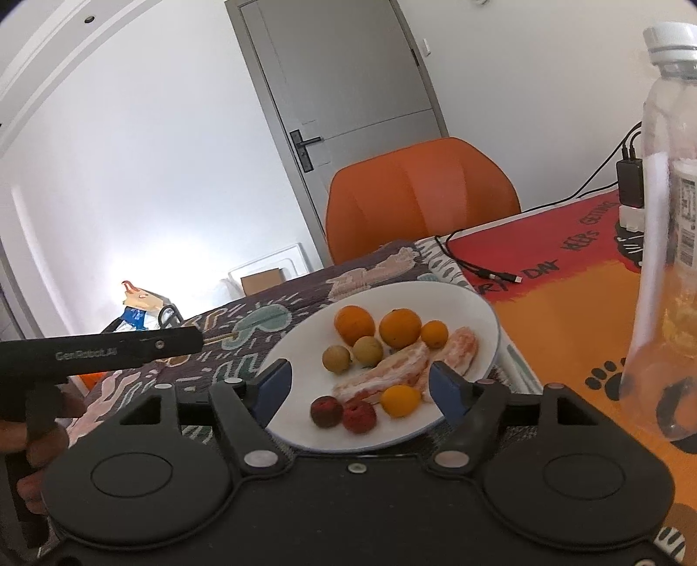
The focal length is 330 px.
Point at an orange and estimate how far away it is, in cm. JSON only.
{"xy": [400, 327], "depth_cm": 28.1}
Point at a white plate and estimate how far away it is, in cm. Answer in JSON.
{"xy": [456, 305], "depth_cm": 28.0}
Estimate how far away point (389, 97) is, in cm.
150.4
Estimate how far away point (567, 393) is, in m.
0.076
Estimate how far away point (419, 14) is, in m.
1.134
